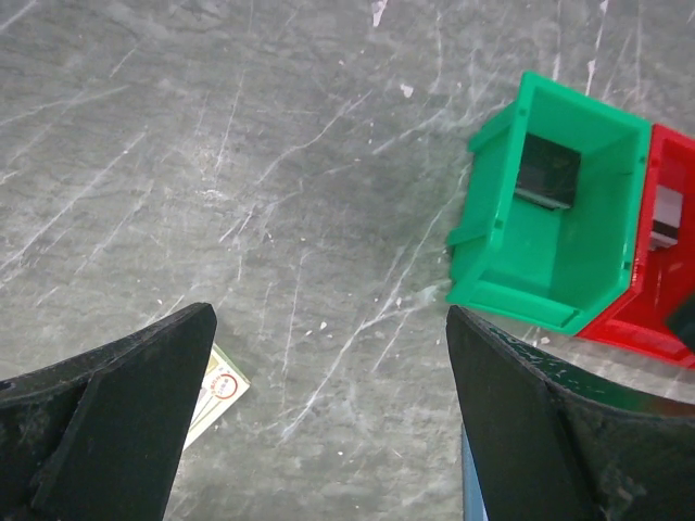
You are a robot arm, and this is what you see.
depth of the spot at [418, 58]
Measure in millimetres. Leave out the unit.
389

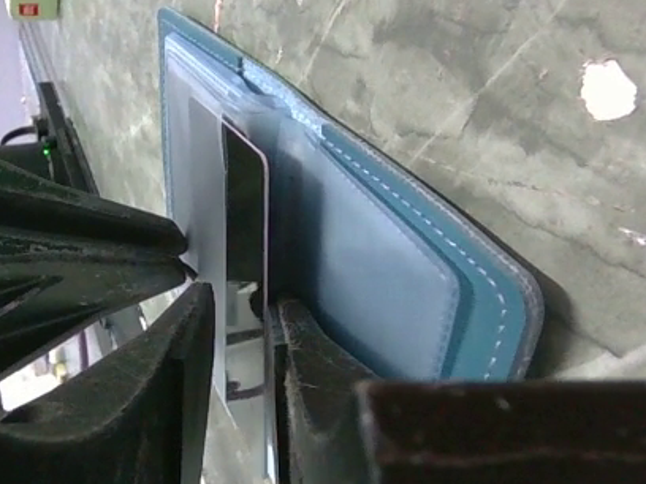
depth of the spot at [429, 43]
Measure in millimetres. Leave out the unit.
99

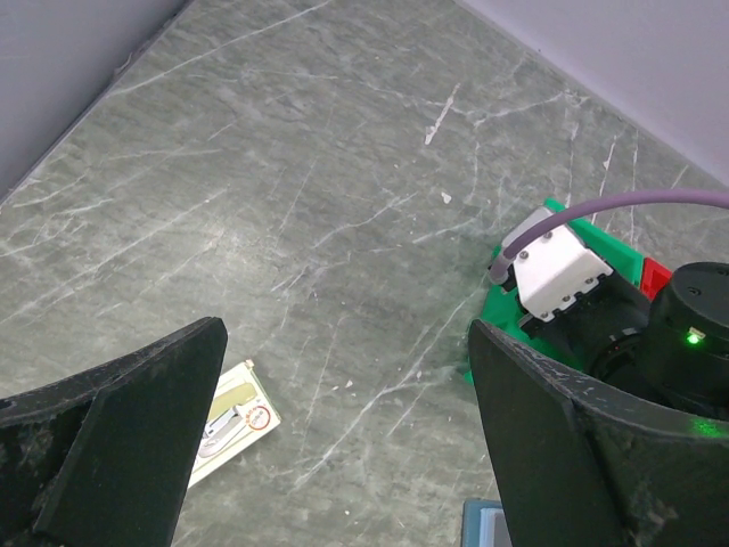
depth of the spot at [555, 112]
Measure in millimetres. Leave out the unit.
571

